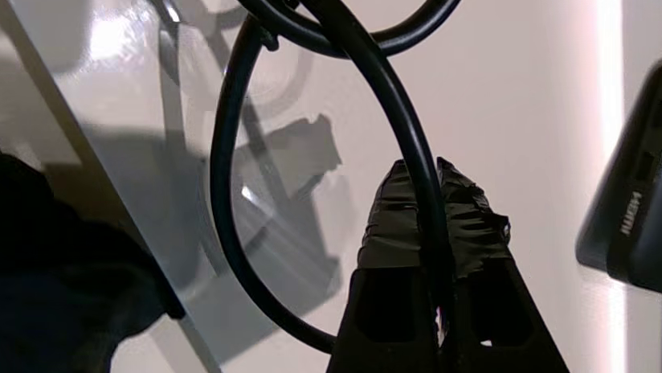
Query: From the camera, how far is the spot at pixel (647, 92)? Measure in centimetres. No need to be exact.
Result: 25 cm.
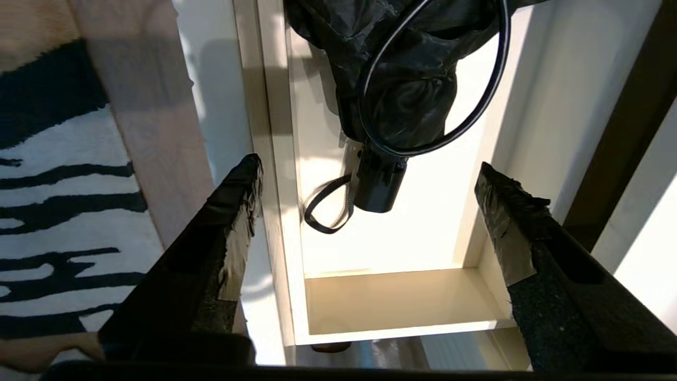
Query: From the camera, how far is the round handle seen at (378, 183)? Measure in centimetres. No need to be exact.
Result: 24 cm.
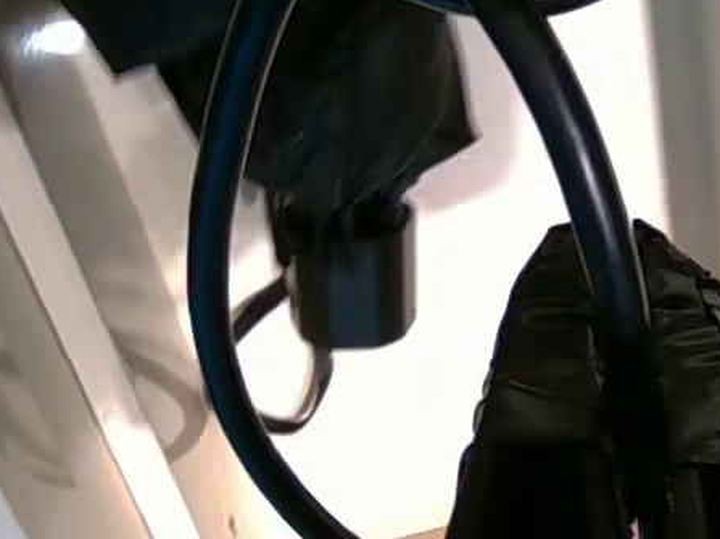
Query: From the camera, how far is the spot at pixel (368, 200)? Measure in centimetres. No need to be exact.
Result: 28 cm.
